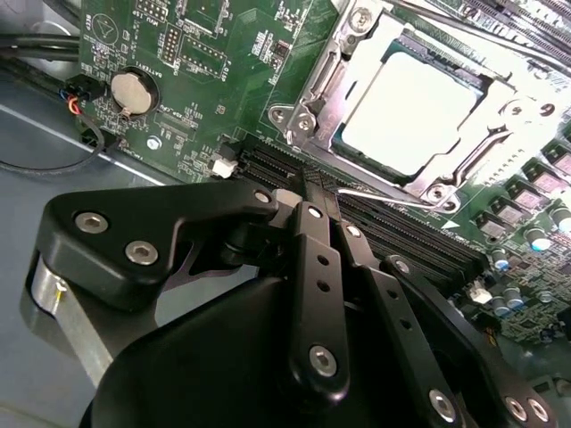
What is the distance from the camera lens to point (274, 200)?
0.383 feet

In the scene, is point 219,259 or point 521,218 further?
point 521,218

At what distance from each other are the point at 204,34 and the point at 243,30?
17mm

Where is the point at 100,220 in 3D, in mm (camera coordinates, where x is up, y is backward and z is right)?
(-2, -73, -38)

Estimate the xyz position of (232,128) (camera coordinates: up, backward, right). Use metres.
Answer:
(0.040, -0.172, -0.025)

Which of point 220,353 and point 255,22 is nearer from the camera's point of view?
point 220,353

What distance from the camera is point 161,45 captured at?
0.506ft

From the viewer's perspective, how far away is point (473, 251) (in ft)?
0.607

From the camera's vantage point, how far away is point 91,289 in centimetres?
6.8

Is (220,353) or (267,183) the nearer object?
(220,353)

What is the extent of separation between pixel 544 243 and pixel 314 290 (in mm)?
145

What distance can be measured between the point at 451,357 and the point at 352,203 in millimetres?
98

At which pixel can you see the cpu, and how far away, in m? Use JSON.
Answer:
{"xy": [412, 111], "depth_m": 0.142}

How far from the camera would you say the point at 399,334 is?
7.7 cm

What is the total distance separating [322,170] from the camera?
0.176 meters

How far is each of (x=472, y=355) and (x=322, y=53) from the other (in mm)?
115

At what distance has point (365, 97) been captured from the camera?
143 mm

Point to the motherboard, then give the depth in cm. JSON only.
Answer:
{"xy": [177, 80], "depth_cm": 16.2}

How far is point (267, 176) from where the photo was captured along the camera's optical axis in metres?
0.181
